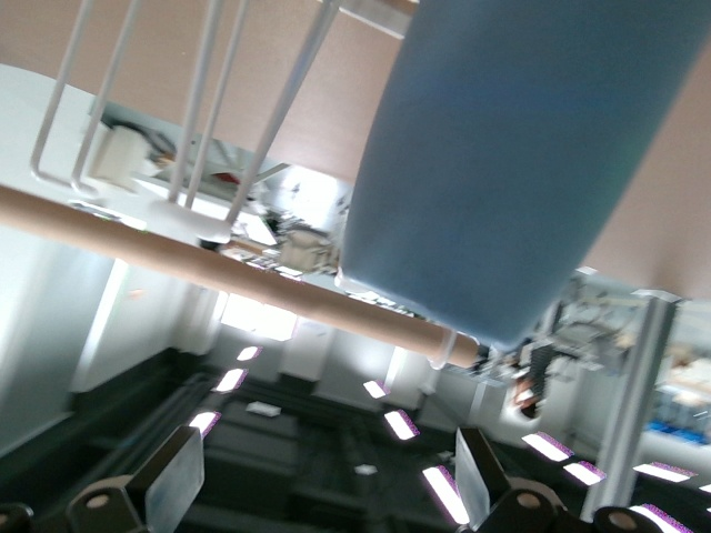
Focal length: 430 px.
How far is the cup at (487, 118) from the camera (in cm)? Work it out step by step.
Physical size ≈ 7.8 cm
Edge pixels: (391, 72), (626, 186)
Size in the image = √((626 − 391)² + (186 − 72)²) = 261 px
Depth = focal length × physical size / size in the image = 430 × 7.8 / 261 = 12.9 cm
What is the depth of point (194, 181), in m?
0.191
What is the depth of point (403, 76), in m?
0.131
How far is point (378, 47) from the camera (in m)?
0.267
